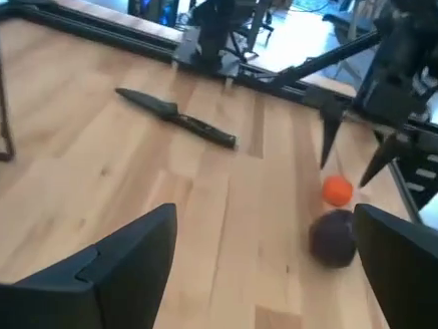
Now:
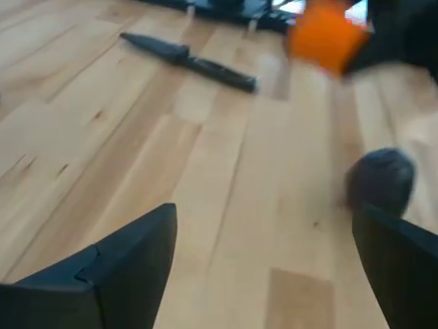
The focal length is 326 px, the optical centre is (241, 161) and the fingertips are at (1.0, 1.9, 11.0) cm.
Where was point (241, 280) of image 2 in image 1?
[233, 316]
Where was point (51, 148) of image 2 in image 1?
[68, 203]
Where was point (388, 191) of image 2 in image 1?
[340, 245]
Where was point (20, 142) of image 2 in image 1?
[40, 198]
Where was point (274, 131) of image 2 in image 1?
[252, 187]
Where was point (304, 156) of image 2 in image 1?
[277, 210]
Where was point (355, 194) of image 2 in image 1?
[316, 245]
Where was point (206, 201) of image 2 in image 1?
[202, 250]
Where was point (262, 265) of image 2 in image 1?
[248, 302]
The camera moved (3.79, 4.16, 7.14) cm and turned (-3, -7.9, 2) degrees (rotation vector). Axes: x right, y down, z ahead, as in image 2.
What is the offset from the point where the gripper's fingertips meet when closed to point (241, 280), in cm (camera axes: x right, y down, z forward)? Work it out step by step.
Match in image 1: (233, 316)
Lens distortion: small
Without the rotation = (233, 316) rotated by (3, 7.9, -2) degrees = (283, 296)
Disparity in x = 283 - 241 = 42 px
Pixels from centre = 283 - 241 = 42 px
Depth = (focal length · move right - pixels from centre · move ahead) / disparity = (326 · 3.79 - 42 · 7.14) / 42 = (1235.54 - 299.88) / 42 = 935.66 / 42 = 22.3 cm
Right of the camera = (x - centre x) · depth / focal length = (241 - 241) · 22.3 / 326 = 0.0 cm
Down from the camera = (y - centre y) · depth / focal length = (280 - 161) · 22.3 / 326 = 8.1 cm
From the fingertips = (right, down, depth) - fingertips = (0.0, 8.1, 22.3) - (1.0, 1.9, 11.0) = (-1.0, 6.2, 11.3) cm
If I closed now, would that point be between the fingertips? no
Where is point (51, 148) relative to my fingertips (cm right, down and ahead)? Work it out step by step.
Match in image 1: (68, 203)
Lens distortion: small
Without the rotation = (68, 203) rotated by (3, 7.9, -2) degrees = (124, 189)
Disparity in x = 124 - 51 = 73 px
Pixels from centre = 124 - 241 = -117 px
Depth = (focal length · move right - pixels from centre · move ahead) / disparity = (326 · 3.79 - (-117) · 7.14) / 73 = (1235.54 - (-835.38)) / 73 = 2070.92 / 73 = 28.4 cm
Right of the camera ≈ -16.7 cm
Down from the camera ≈ -1.1 cm
From the fingertips = (right, down, depth) - fingertips = (-16.7, -1.1, 28.4) - (1.0, 1.9, 11.0) = (-17.7, -3.0, 17.4) cm
If I closed now, would that point be between the fingertips? no
